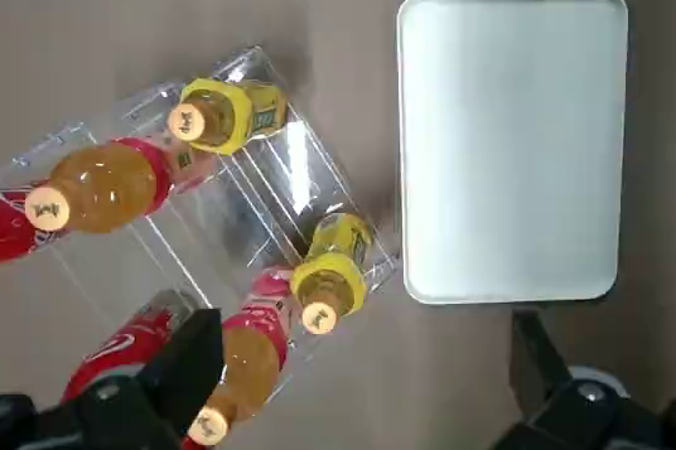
In the photo, the bottle seen at <218, 115> is found to the left of the gripper.
Moving straight along its axis, the tool tip reaches the level of the bottle seen at <218, 115> after 24.6 centimetres.
Pointing the TCP at the bottle seen at <218, 115> means moving it in the image up.
